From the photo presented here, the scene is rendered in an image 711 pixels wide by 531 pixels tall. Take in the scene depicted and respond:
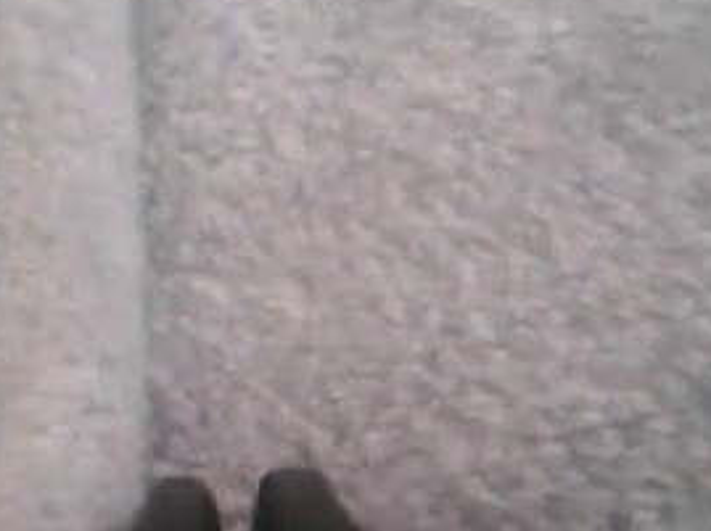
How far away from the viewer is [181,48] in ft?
0.509

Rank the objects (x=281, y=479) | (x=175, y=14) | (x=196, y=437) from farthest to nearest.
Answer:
(x=175, y=14)
(x=196, y=437)
(x=281, y=479)

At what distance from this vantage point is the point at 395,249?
0.136 meters

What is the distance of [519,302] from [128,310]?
41 millimetres

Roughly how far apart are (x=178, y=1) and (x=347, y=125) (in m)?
0.030

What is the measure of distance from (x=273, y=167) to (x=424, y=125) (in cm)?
1.8

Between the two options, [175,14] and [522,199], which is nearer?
[522,199]

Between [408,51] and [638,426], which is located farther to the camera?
[408,51]

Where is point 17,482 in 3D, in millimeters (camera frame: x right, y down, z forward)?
(-35, 22, 131)

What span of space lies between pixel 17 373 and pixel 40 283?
0.011m

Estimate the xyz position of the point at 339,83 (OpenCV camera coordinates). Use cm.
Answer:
(-0.2, -2.0, 14.6)

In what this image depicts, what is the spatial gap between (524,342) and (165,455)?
1.52 inches

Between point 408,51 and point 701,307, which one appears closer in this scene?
point 701,307

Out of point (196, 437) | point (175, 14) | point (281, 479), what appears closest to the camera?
point (281, 479)

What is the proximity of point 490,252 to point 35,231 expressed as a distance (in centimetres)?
5.0

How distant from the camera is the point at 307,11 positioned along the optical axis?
152 mm

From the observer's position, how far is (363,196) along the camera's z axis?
0.457 ft

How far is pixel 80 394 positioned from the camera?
0.134 m

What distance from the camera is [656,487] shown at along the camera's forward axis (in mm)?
120

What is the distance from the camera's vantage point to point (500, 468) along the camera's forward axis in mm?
125

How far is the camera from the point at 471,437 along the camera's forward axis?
0.127 meters

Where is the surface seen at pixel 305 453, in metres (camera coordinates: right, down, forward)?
(-0.005, 0.019, 0.131)

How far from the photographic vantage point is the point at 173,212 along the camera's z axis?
0.482 ft
